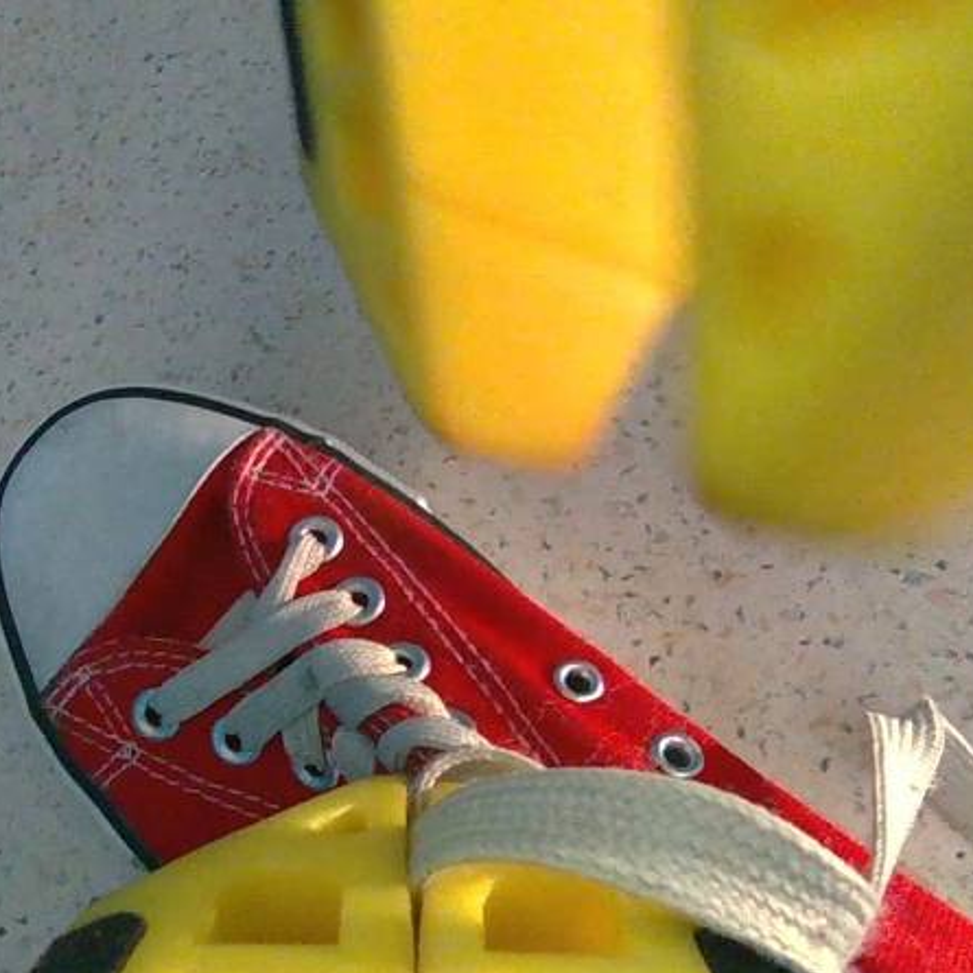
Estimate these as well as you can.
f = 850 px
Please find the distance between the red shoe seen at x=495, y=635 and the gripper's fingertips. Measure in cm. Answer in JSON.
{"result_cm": 5.8}
